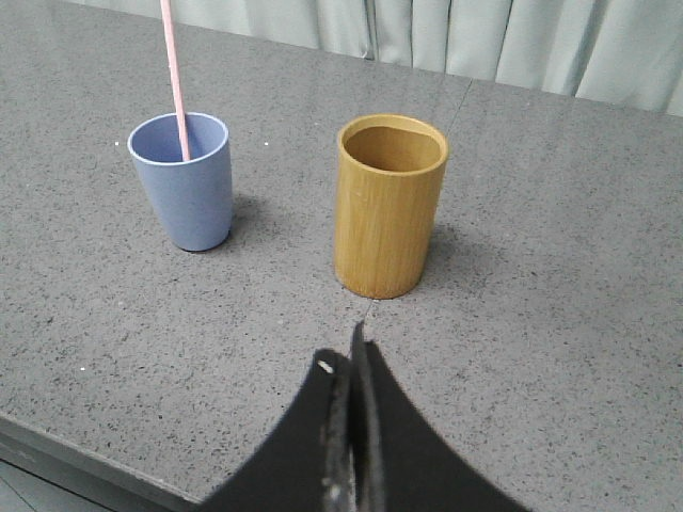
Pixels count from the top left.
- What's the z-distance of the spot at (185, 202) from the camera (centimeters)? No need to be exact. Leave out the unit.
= 43
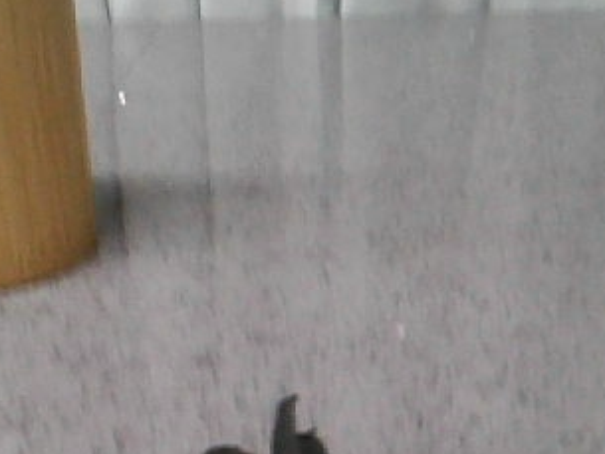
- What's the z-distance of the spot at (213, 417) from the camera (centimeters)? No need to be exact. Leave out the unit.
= 28
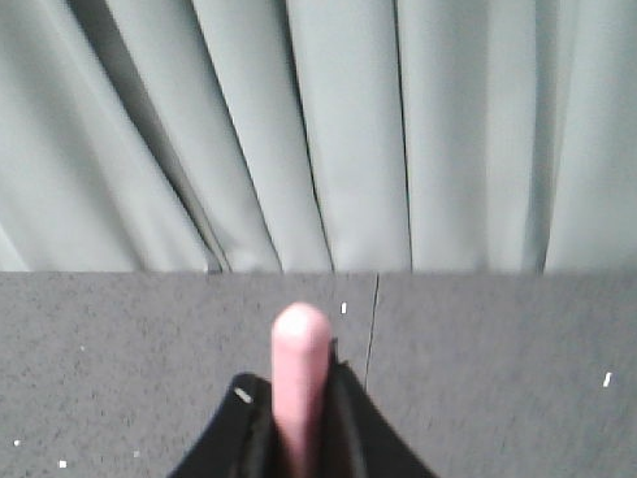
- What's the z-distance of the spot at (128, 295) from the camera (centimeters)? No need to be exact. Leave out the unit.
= 59
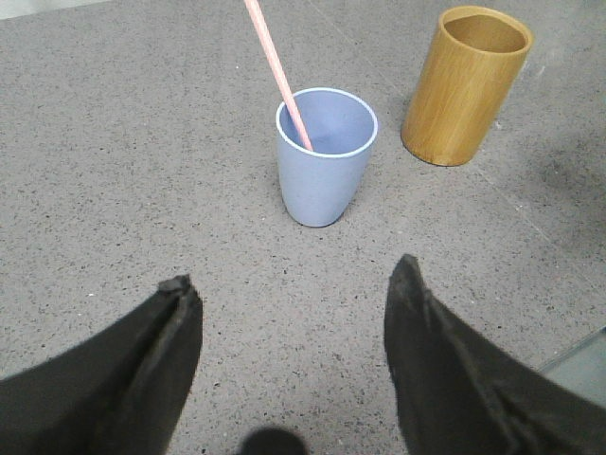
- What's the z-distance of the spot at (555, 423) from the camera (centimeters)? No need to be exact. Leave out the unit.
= 6
